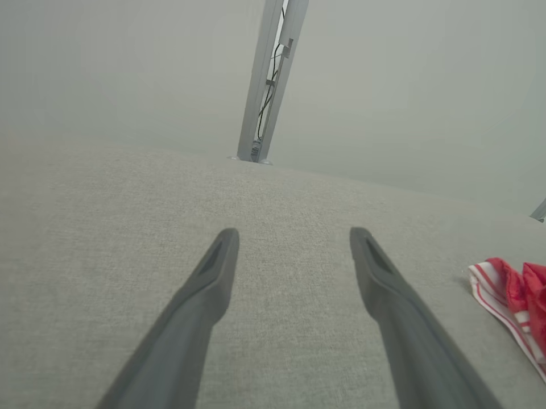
camera range to the point at (120, 308)	16.4 cm
range to the point at (530, 252)	35.7 cm
measured depth of the point at (402, 170)	73.0 cm
Euclidean distance the point at (234, 375) to the point at (304, 270)	9.0 cm
farther from lens, the point at (204, 41) or the point at (304, 270)	The point at (204, 41)
the point at (463, 240) distance to camera	32.0 cm
